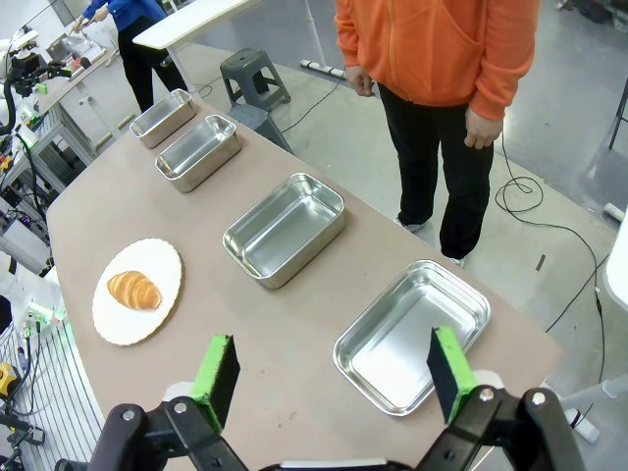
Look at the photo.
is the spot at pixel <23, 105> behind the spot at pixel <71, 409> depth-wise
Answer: Yes
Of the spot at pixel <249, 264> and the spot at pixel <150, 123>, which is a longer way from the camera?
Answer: The spot at pixel <150, 123>
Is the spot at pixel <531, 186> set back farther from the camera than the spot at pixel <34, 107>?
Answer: No
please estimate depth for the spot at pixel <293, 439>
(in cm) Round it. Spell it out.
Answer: Forty-two centimetres
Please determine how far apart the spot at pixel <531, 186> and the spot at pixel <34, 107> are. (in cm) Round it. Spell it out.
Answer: Three hundred twenty-six centimetres
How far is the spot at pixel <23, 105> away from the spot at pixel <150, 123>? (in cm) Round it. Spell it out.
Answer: Two hundred seven centimetres
